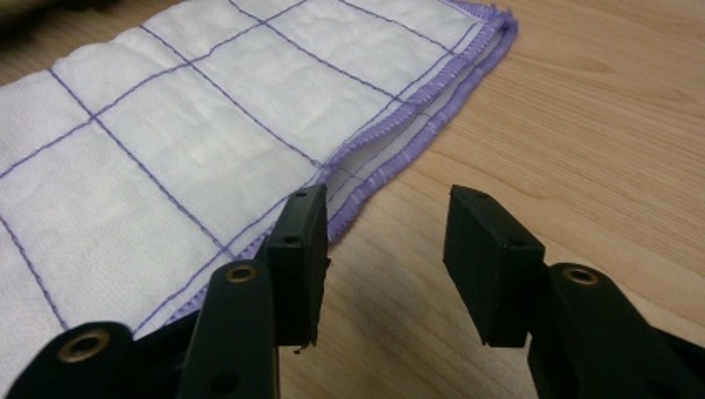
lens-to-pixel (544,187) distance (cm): 14.3
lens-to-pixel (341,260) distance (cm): 12.7
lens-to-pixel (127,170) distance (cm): 14.4
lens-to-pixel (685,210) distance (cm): 13.8
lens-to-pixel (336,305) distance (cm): 11.9
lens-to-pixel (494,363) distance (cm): 10.9
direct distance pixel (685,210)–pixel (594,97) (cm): 6.3
